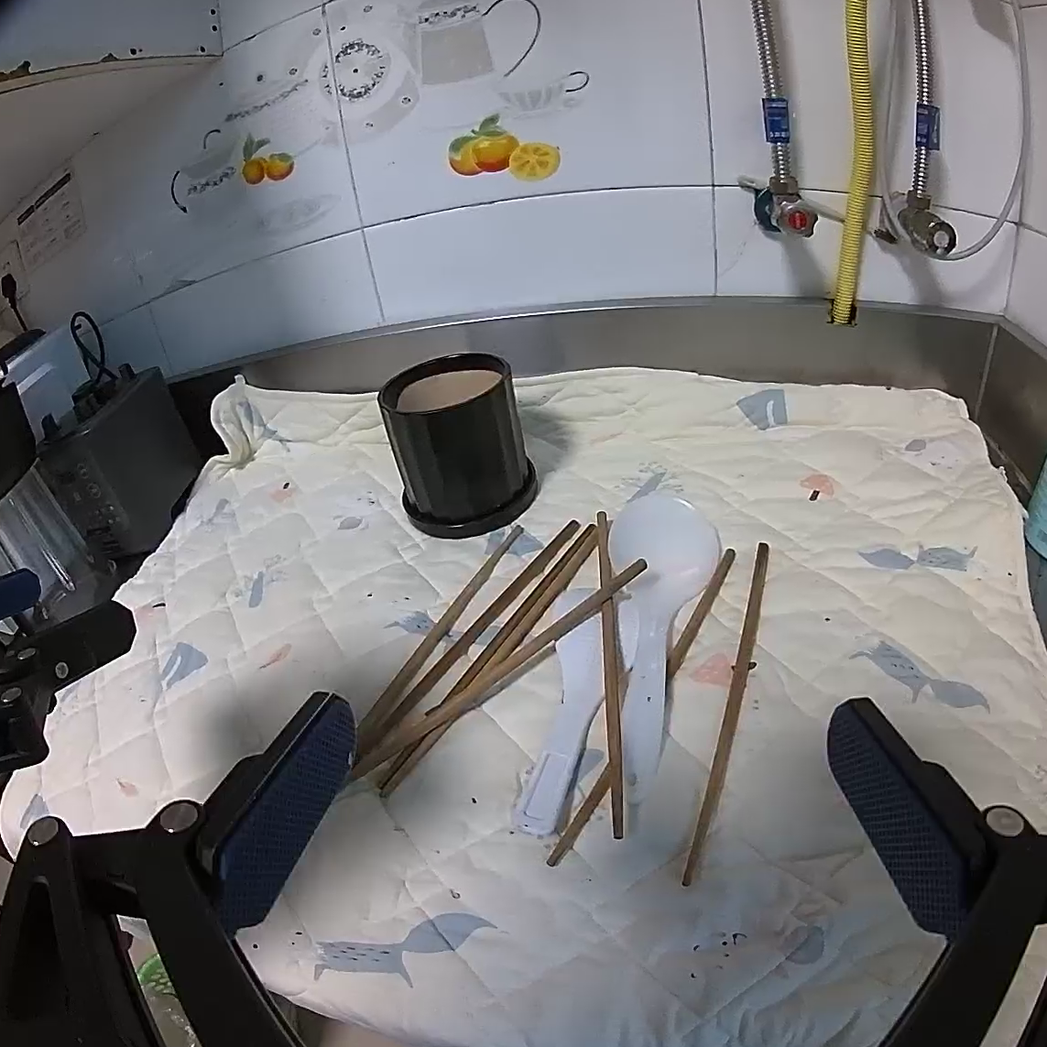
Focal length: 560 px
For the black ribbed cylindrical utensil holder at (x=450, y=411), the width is 9.6 centimeters.
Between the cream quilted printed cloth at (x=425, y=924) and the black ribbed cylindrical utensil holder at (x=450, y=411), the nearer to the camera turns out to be the cream quilted printed cloth.
